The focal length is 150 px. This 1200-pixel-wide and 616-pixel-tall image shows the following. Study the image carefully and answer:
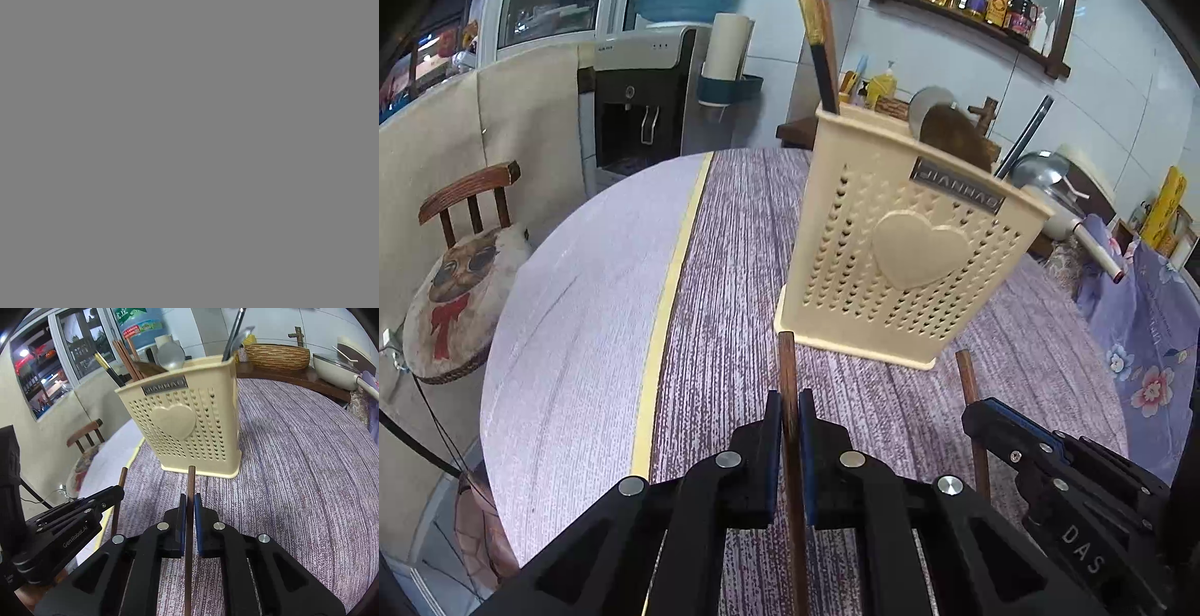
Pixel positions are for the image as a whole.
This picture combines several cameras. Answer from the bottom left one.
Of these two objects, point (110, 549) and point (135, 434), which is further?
point (135, 434)

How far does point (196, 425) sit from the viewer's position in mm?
153

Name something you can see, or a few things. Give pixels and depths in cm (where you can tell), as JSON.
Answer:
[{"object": "white pan", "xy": [336, 369]}, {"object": "woven basket", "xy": [277, 356], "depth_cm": 43.4}, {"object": "cream perforated utensil holder", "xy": [189, 431], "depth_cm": 16.2}]

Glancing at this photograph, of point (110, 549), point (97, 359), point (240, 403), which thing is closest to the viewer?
point (110, 549)

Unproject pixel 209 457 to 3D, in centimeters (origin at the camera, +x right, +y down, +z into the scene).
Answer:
(2.5, -0.4, 18.8)

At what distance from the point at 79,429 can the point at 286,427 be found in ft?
3.23

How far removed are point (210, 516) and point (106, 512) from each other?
0.21 metres

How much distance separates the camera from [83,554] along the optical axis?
15.8 cm

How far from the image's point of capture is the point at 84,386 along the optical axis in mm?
622

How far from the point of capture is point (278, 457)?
0.20m

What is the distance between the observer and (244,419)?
29.3cm

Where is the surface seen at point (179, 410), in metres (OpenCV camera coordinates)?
(-0.010, -0.051, 0.143)

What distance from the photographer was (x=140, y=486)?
0.780 ft

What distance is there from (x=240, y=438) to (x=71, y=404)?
91.0 cm

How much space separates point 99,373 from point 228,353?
0.93m

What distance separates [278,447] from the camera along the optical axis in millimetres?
214

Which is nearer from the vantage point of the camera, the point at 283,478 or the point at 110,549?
the point at 110,549

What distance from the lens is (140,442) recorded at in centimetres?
33.8
